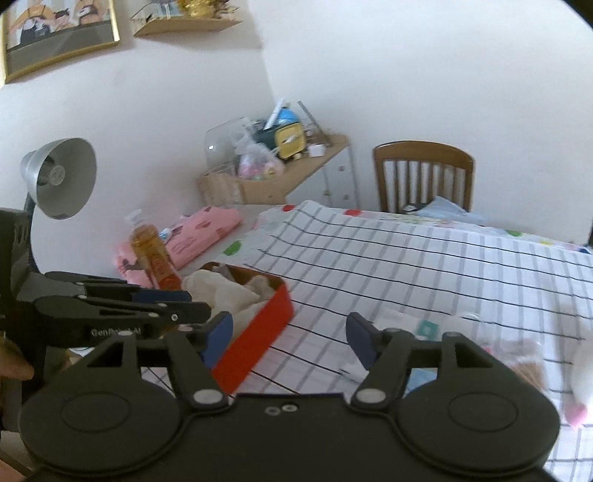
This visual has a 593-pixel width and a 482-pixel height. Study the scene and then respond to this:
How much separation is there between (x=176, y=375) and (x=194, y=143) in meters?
1.01

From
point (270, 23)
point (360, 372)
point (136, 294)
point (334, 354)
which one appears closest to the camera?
point (136, 294)

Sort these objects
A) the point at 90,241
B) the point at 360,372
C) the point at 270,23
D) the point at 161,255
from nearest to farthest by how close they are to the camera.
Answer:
the point at 360,372, the point at 161,255, the point at 90,241, the point at 270,23

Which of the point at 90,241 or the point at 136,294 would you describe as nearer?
the point at 136,294

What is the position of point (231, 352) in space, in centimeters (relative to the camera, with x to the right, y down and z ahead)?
(-7.4, 12.5, 32.6)

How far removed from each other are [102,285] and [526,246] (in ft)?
2.19

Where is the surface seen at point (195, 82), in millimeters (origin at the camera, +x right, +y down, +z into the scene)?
(-360, -647, 856)

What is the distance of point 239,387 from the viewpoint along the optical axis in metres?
0.34

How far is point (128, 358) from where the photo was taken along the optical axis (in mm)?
65

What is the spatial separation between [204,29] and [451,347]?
1218mm

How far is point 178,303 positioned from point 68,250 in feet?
2.19

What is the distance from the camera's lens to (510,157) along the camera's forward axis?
0.84 m

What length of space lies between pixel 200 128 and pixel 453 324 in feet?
3.28

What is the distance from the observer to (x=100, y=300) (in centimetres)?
15.3

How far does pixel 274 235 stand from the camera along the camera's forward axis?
626 mm

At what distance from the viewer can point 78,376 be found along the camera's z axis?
0.05m

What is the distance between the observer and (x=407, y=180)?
3.687 feet

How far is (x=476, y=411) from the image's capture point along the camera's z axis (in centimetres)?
4.3

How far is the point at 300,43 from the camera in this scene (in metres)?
1.02

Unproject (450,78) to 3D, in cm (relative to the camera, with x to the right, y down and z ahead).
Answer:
(64.3, -70.1, 80.2)

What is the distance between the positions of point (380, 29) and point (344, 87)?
0.33 m

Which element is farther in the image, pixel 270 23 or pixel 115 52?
pixel 270 23
